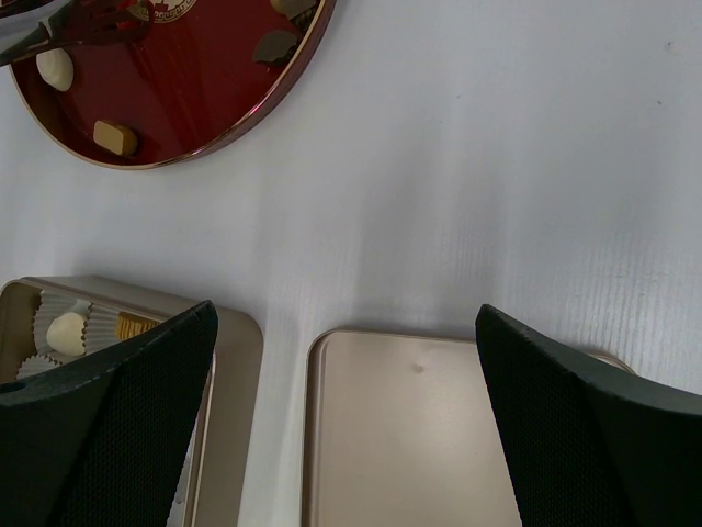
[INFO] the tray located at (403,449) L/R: right
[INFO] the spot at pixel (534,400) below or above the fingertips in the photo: below
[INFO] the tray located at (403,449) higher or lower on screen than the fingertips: lower
